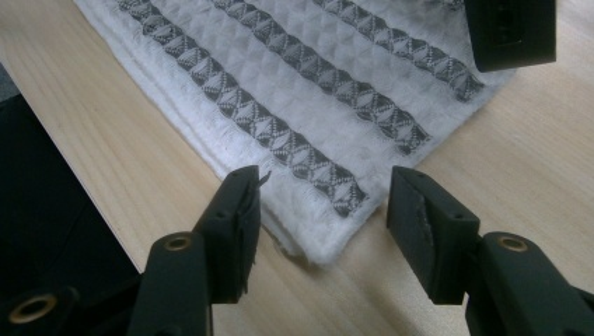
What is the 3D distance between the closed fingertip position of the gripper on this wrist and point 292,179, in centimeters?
1.1

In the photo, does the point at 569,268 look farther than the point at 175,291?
Yes

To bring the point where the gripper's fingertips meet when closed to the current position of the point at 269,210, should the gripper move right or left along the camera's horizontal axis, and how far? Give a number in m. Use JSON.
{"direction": "left", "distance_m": 0.019}

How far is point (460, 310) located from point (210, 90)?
125 millimetres

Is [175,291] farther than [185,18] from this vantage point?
No

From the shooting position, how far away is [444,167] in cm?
11.8

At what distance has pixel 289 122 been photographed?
0.12 meters

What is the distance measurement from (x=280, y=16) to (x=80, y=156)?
0.361 ft

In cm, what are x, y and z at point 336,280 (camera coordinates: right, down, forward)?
(1.4, 3.8, 10.2)

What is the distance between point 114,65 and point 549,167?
19.0cm

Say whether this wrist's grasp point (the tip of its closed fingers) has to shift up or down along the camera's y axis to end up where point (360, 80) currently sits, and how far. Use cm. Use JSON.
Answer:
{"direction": "up", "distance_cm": 4.7}

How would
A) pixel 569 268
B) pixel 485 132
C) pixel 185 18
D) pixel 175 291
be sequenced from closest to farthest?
pixel 175 291
pixel 569 268
pixel 485 132
pixel 185 18

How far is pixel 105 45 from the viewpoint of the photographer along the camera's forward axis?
0.474ft

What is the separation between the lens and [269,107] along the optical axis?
0.13 m

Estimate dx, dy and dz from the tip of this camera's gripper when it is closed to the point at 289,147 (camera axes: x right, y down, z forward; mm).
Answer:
(-12, -17, 7)

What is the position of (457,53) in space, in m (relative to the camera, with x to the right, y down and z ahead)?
(0.072, -0.051, 0.134)

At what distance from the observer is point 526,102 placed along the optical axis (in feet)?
0.42

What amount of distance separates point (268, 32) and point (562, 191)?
0.14 metres

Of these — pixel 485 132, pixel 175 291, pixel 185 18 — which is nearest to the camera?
pixel 175 291

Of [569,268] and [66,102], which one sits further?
[66,102]

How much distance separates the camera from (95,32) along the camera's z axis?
0.485 feet

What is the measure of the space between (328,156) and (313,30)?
0.07 m

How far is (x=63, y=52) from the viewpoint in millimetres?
143

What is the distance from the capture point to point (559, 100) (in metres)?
0.13

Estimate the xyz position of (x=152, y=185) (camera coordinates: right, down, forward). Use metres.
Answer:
(-0.055, 0.006, 0.116)

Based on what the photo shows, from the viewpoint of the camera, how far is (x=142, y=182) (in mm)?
117

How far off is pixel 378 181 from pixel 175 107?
0.290 feet
